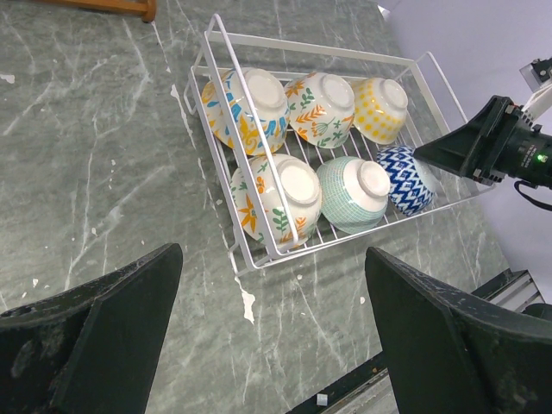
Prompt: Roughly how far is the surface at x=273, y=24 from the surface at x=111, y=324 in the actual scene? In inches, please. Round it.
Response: 25

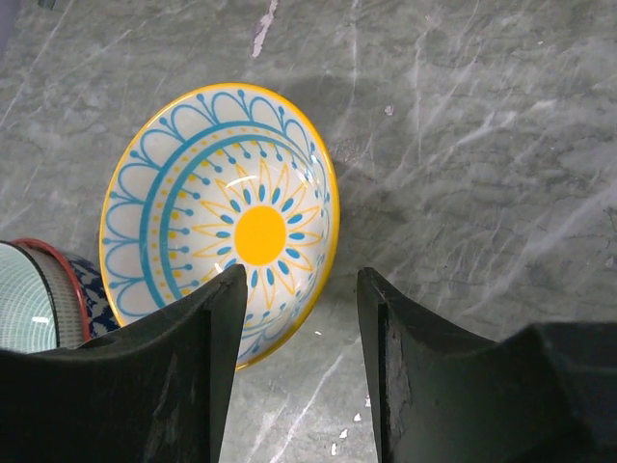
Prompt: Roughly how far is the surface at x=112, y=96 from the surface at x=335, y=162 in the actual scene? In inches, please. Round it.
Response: 7

